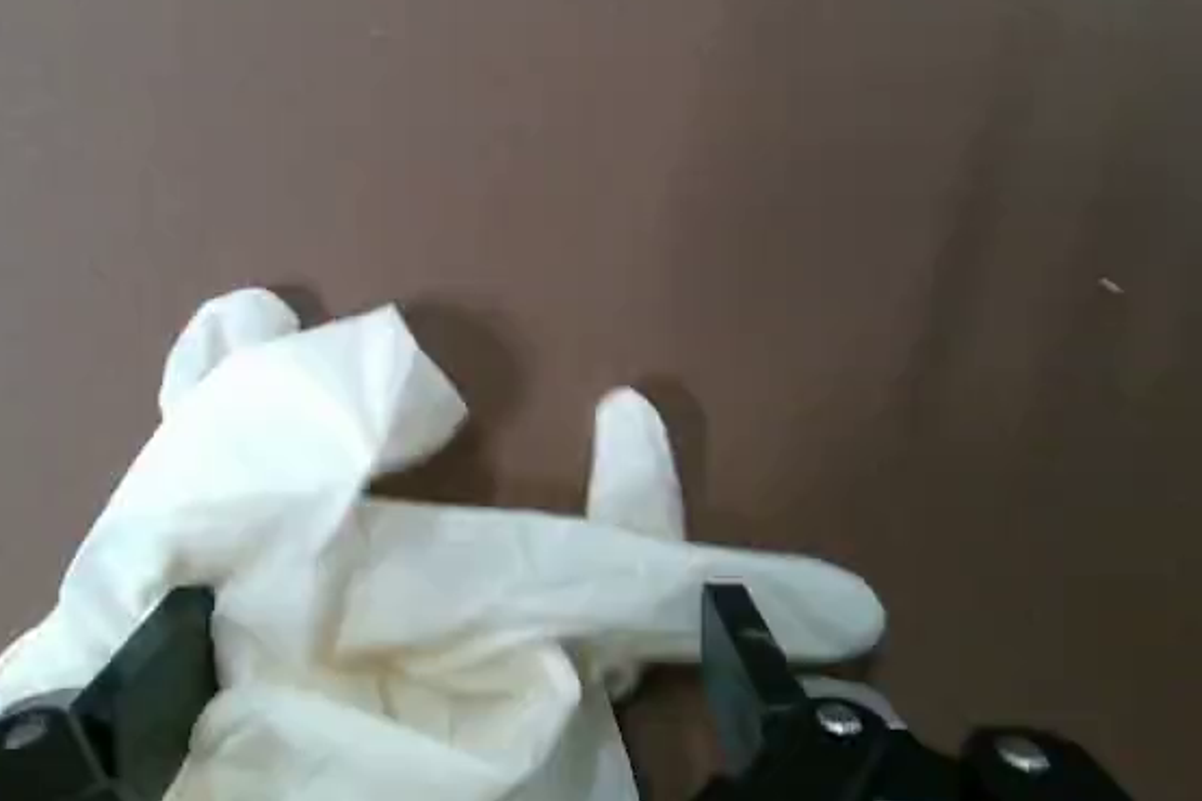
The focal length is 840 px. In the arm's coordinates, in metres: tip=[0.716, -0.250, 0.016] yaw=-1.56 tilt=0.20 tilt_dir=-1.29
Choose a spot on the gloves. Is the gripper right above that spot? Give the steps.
Gloves: at (291, 537)
Spot straight below the gripper: (465, 595)
Offset right in the picture ≈ -0.030 m
Offset up in the picture ≈ 0.020 m
Picture right, in the arm's axes = (cos(yaw), sin(yaw)) = (cos(-1.56), sin(-1.56)) = (0.011, -1.000)
Picture up, in the arm's axes = (-sin(yaw), cos(yaw)) = (1.000, 0.011)
Move = offset right × picture right + offset up × picture up = -0.030 × (0.011, -1.000) + 0.020 × (1.000, 0.011) = (0.020, 0.030) m
New position = tip + move = (0.716, -0.250) + (0.020, 0.030) = (0.736, -0.220) m
Length of the move = √(0.020² + 0.030²) = 0.036 m
Lined up (within 0.02 m)? 0.036 ≥ 0.02, so no
